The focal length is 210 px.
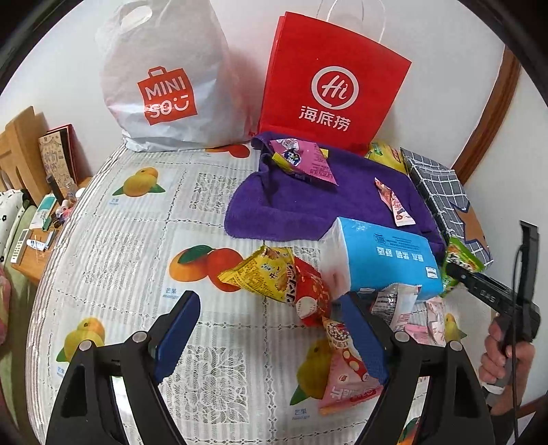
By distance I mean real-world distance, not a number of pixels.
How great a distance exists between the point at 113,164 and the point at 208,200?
0.709 feet

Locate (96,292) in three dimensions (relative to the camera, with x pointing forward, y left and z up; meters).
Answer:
(0.167, 0.191, -0.061)

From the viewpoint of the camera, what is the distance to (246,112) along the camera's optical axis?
1.123ft

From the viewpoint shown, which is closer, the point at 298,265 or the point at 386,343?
the point at 386,343

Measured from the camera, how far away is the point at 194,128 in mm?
298

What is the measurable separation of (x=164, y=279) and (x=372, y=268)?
8.31 inches

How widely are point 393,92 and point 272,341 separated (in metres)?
0.428

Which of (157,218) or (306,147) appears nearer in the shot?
(157,218)

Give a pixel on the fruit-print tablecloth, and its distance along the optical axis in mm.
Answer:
(137, 257), 205 mm

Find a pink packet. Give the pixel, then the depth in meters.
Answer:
(346, 376), 0.144 meters

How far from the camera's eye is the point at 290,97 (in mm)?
303

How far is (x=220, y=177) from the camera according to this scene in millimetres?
307

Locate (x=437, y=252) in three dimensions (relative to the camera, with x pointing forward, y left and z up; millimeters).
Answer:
(277, -287, -26)

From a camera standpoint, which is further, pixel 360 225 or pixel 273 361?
pixel 360 225

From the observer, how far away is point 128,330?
0.158 m

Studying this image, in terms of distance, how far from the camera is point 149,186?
268mm

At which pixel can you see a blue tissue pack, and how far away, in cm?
(379, 257), 19.6 cm

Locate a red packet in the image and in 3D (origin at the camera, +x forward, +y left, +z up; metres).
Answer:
(308, 294), at (0.179, -0.034, -0.050)

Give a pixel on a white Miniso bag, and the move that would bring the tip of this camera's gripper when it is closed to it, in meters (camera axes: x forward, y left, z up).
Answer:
(164, 79), offset (0.083, 0.154, 0.267)

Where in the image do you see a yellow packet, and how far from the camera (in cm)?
[263, 277], 18.1 cm

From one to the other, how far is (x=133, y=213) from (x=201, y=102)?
19.1 centimetres

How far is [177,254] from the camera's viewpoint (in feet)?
0.717

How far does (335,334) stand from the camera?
0.168 m
